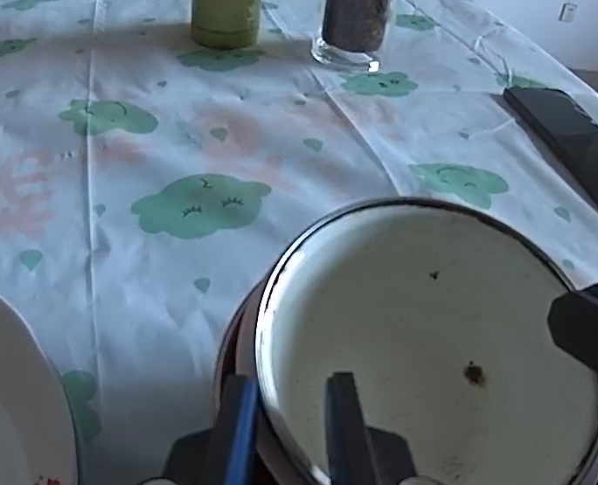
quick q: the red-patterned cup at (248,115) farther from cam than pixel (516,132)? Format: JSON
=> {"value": null}
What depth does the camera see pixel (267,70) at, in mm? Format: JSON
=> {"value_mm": 396}
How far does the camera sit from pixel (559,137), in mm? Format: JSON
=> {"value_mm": 369}
